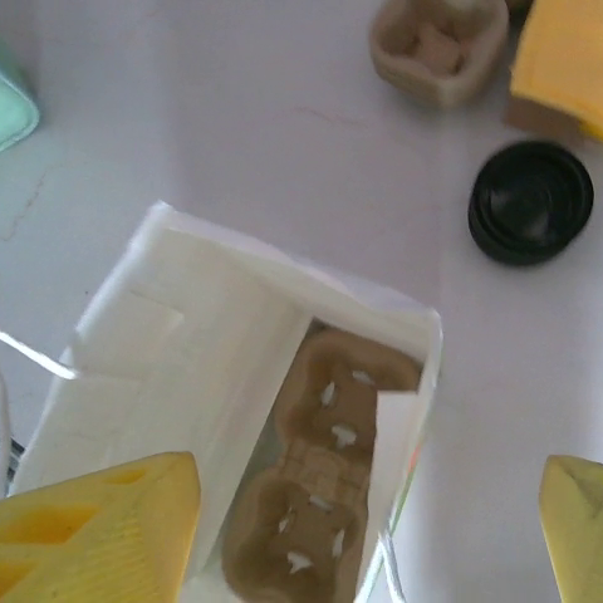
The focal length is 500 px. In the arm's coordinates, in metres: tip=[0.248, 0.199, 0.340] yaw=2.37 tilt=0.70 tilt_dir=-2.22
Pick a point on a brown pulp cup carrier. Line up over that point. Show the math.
Brown pulp cup carrier: at (299, 518)
Where the gripper would land: (392, 451)
Error right in the image ≈ -0.089 m
Error up in the image ≈ -0.070 m
Image right, in the arm's axes = (cos(yaw), sin(yaw)) = (cos(2.37), sin(2.37)) = (-0.717, 0.697)
Image up, in the arm's axes = (-sin(yaw), cos(yaw)) = (-0.697, -0.717)
Move = error right × image right + error up × image up = -0.089 × (-0.717, 0.697) + (-0.070) × (-0.697, -0.717) = (0.113, -0.012) m
Goal = tip + move = (0.248, 0.199) + (0.113, -0.012) = (0.361, 0.187) m
Distance to move = √(0.113² + (-0.012)²) = 0.114 m
Already lined up (within 0.02 m)? 0.114 ≥ 0.02, so no
